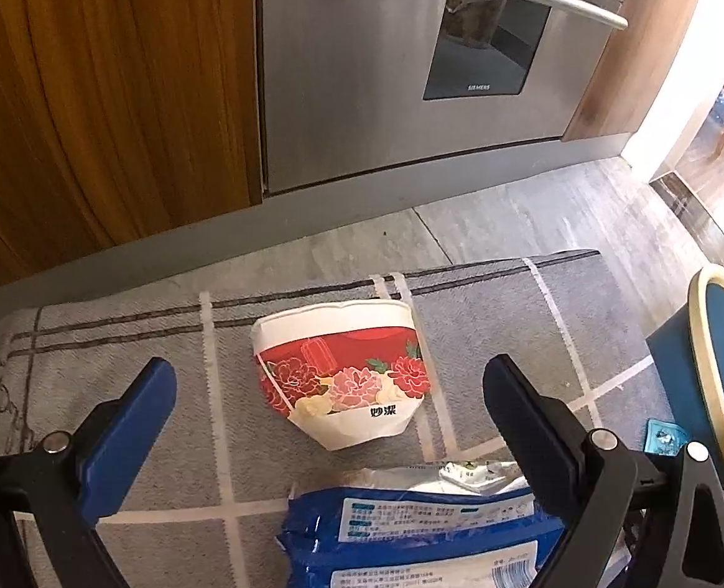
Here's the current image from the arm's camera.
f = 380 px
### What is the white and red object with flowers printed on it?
It looks like a flattened paper cup with a floral design.

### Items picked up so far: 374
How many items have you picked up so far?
374 items

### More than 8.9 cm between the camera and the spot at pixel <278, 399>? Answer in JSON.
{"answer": true}

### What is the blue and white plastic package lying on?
It is lying on the grey mat with pale and dark lines.

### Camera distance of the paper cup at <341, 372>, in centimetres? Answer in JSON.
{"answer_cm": 19.9}

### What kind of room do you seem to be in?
A kitchen

